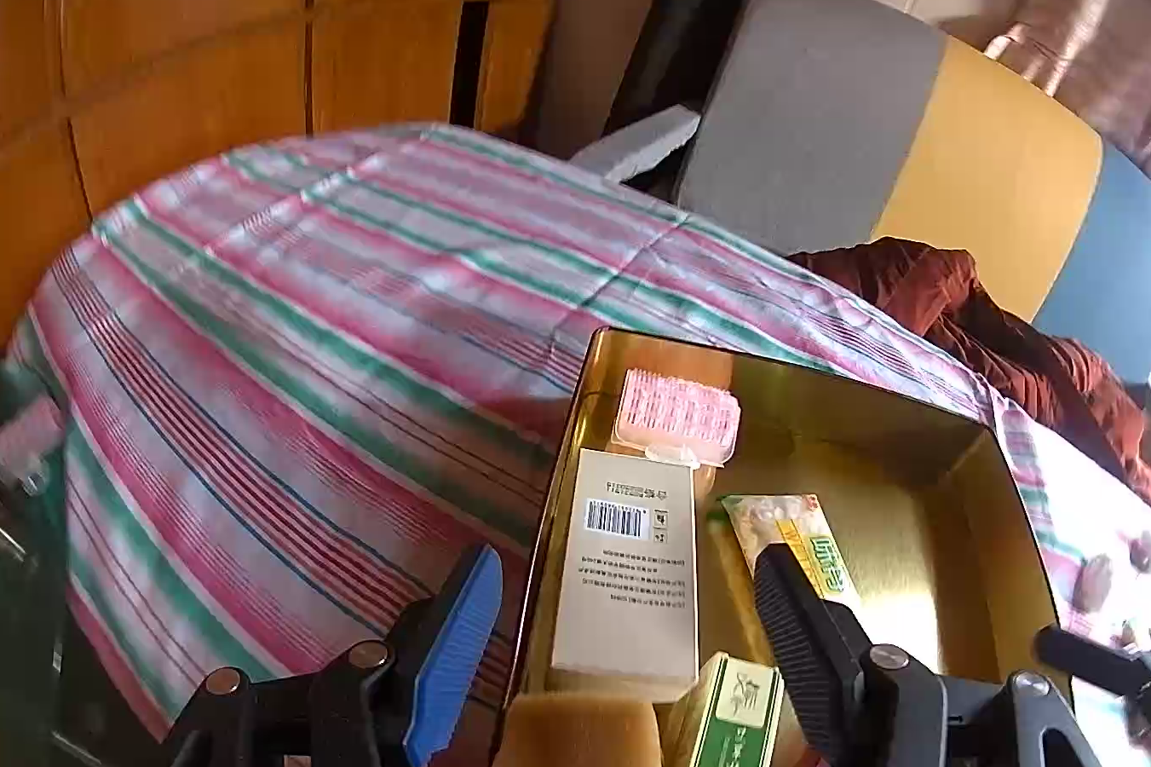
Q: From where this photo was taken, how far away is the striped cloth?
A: 29.5 centimeters
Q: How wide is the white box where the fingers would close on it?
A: 4.8 centimeters
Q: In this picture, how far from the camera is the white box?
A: 18.0 centimeters
